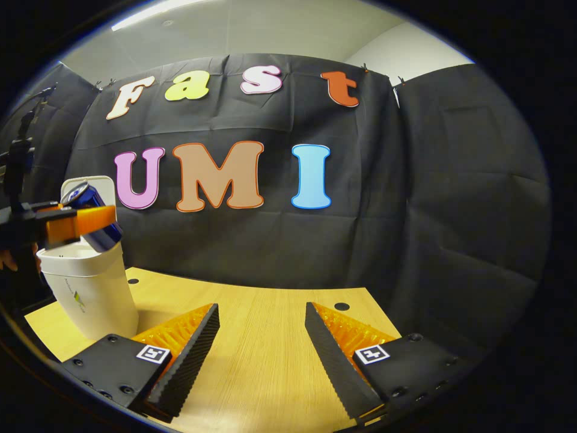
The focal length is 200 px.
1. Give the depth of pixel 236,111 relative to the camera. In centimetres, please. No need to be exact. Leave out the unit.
69
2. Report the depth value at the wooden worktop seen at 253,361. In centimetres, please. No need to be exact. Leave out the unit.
31
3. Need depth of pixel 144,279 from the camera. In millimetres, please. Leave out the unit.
626
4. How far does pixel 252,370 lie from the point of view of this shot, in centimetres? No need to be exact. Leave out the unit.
28
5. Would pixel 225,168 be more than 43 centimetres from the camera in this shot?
Yes
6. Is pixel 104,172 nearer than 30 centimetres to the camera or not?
No
